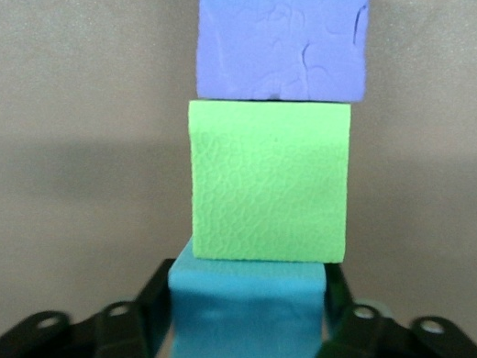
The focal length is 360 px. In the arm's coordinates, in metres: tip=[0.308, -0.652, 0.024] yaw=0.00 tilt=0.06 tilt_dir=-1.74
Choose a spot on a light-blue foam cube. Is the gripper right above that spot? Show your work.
Light-blue foam cube: pixel (248, 323)
Spot straight below the gripper: (251, 287)
Error right in the picture: about 0.001 m
Error up in the picture: about 0.004 m
Picture right, in the arm's axes = (cos(yaw), sin(yaw)) = (cos(0.00), sin(0.00)) = (1.000, 0.000)
Picture up, in the arm's axes = (-sin(yaw), cos(yaw)) = (0.000, 1.000)
Move = error right * picture right + error up * picture up = 0.001 * (1.000, 0.000) + 0.004 * (0.000, 1.000) = (0.001, 0.004) m
New position = tip + move = (0.308, -0.652) + (0.001, 0.004) = (0.309, -0.648) m
Distance to move = sqrt(0.001^2 + 0.004^2) = 0.004 m
Lined up (within 0.02 m)? 0.004 < 0.02, so yes
